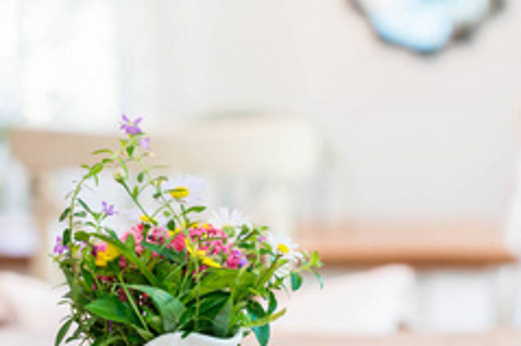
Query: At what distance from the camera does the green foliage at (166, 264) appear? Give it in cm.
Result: 158.9 centimetres
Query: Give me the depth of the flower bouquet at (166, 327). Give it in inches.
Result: 63.1 inches
